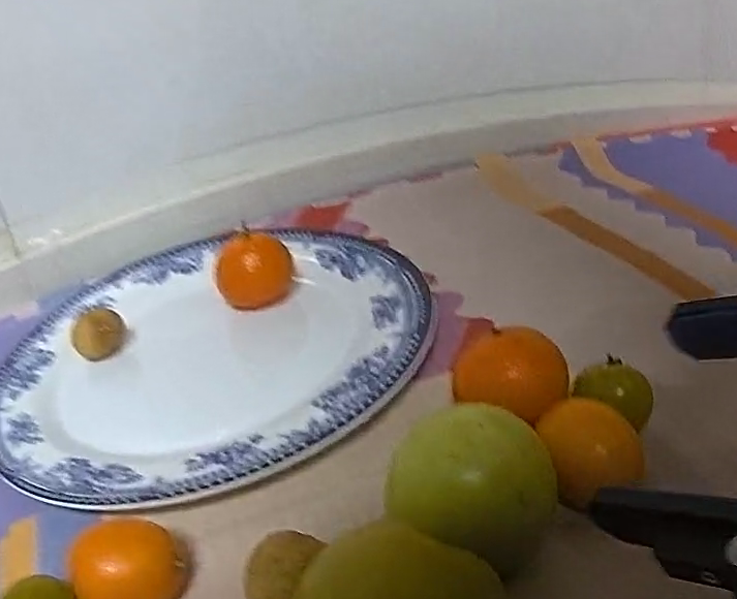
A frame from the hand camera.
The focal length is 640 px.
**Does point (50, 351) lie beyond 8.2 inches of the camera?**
Yep.

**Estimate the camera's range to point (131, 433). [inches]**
9.6 inches.

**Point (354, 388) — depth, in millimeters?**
238 millimeters.

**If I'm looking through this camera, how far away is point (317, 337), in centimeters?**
28.8 centimeters.

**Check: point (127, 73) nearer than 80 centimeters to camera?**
Yep.

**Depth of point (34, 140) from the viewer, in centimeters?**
34.1 centimeters.

